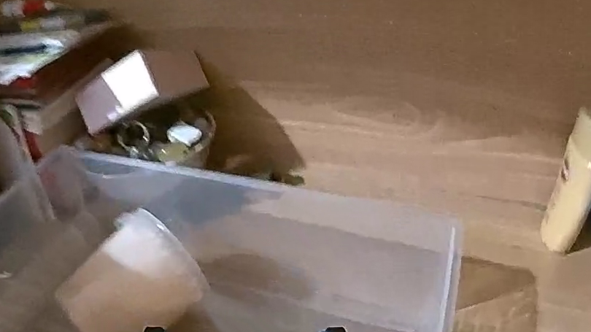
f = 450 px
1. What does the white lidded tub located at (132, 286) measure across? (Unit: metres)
The white lidded tub located at (132, 286): about 0.067 metres.
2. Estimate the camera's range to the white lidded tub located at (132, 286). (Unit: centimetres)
Its depth is about 21.4 centimetres.
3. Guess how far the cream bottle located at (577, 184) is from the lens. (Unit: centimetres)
It's roughly 22.7 centimetres from the lens.
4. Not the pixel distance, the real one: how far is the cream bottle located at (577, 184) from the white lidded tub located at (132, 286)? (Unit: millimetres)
Roughly 273 millimetres in a straight line.
